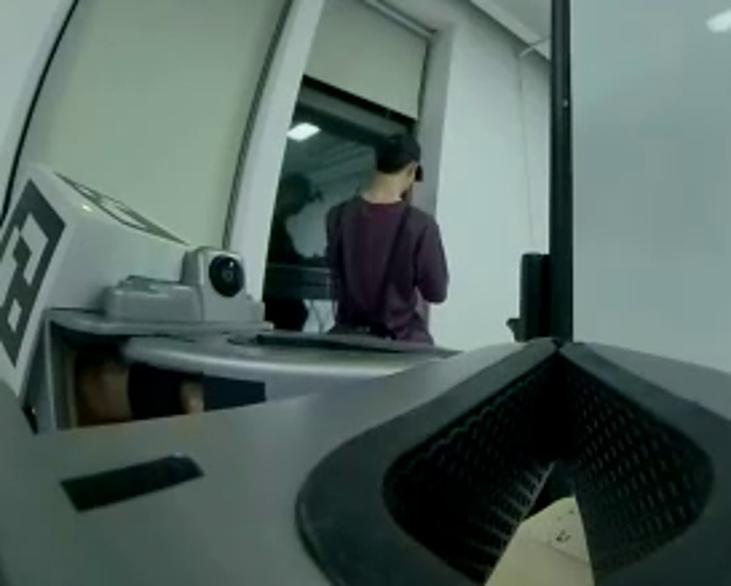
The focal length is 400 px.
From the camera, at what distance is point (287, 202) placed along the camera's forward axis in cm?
171.4

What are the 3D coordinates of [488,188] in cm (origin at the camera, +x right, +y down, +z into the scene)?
(58.4, -49.7, 192.3)

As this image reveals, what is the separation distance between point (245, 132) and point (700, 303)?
1.655 meters

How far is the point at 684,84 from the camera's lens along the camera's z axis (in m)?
0.163

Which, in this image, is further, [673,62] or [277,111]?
[277,111]

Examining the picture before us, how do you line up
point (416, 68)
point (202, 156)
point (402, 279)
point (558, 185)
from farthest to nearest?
point (416, 68) → point (202, 156) → point (402, 279) → point (558, 185)

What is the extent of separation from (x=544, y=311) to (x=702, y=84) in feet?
0.601

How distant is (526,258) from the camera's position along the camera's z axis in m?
0.271

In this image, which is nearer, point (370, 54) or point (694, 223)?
point (694, 223)

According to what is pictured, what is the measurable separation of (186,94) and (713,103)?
1.698 m

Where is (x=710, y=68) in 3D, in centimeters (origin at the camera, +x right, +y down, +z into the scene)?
(18.9, -11.9, 14.6)

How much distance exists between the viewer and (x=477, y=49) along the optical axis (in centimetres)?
177.2

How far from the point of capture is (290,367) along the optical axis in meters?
0.118

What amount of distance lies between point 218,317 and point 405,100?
6.212 ft

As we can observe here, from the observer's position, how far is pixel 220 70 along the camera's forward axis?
1497mm

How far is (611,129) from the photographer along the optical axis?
0.695 ft

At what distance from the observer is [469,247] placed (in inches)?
75.38
